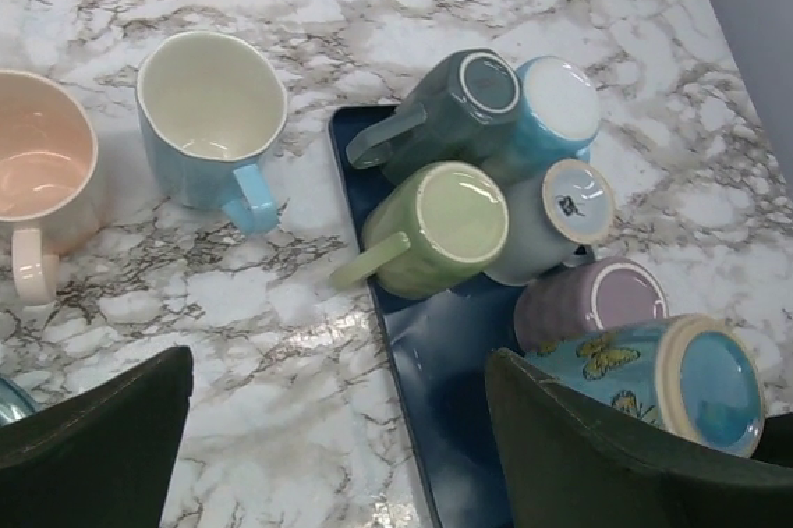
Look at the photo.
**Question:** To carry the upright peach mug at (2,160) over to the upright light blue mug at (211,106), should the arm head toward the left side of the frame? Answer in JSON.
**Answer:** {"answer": "no"}

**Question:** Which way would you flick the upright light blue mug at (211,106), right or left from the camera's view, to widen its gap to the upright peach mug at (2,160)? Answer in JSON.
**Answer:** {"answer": "right"}

